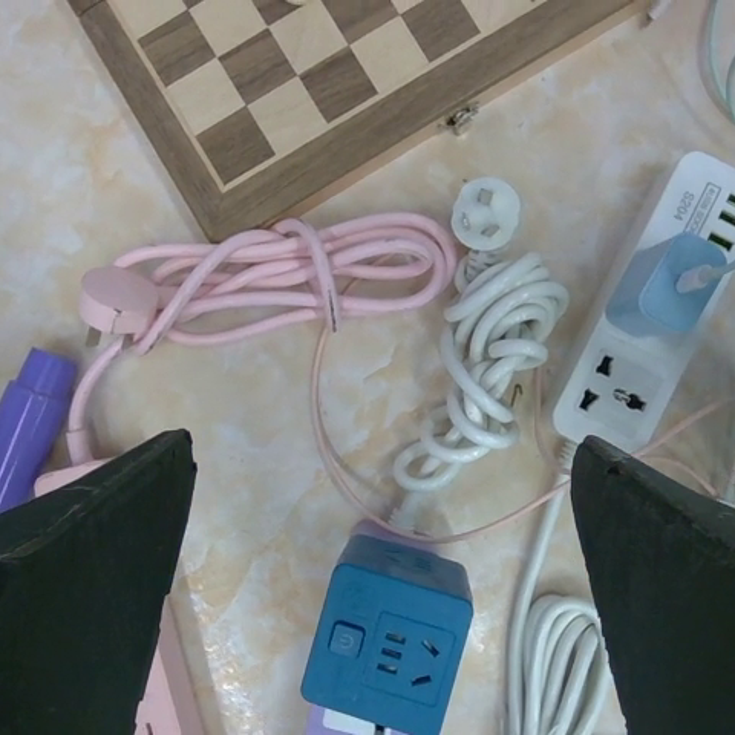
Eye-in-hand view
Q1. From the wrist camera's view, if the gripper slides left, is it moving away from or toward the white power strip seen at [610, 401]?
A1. away from

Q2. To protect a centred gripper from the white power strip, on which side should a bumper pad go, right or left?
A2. right

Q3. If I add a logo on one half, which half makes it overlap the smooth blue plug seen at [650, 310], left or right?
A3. right

